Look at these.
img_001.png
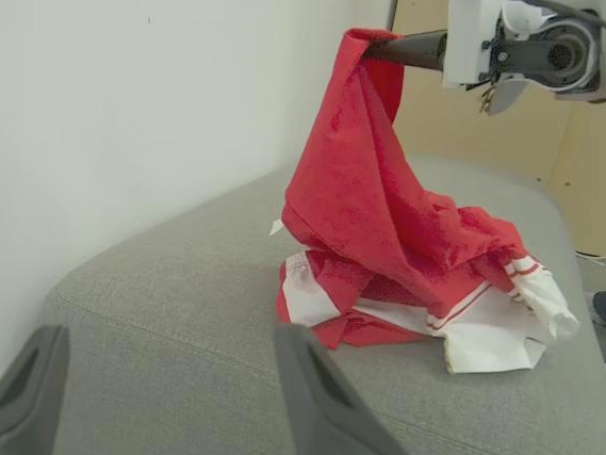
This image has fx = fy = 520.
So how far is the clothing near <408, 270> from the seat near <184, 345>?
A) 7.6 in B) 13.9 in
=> A) 7.6 in
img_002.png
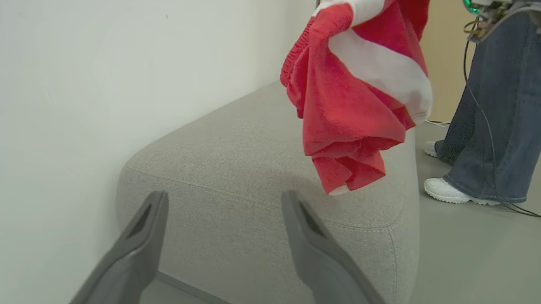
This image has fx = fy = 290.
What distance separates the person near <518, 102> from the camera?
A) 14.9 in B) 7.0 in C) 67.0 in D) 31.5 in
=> D) 31.5 in
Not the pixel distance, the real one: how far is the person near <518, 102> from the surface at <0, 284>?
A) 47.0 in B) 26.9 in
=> A) 47.0 in
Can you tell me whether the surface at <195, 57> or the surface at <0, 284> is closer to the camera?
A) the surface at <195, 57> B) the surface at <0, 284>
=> B) the surface at <0, 284>
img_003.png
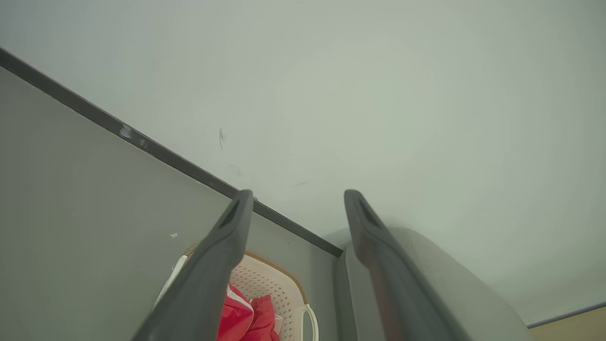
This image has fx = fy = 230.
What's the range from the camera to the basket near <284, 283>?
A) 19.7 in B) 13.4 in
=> A) 19.7 in
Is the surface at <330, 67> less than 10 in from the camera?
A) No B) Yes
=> A) No
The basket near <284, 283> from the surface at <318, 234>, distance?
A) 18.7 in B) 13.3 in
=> B) 13.3 in
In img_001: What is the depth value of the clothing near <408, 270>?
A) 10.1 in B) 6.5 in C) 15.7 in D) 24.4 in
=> C) 15.7 in
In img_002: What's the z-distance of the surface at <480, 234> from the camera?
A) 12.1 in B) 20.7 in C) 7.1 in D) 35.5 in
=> D) 35.5 in
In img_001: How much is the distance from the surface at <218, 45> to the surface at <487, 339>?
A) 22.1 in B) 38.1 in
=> A) 22.1 in
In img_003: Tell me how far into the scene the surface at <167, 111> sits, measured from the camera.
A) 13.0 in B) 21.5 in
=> B) 21.5 in
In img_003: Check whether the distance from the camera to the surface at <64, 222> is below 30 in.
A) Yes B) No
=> A) Yes
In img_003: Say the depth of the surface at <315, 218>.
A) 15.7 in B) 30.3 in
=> B) 30.3 in
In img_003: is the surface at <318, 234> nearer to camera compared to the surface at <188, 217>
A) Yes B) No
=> B) No
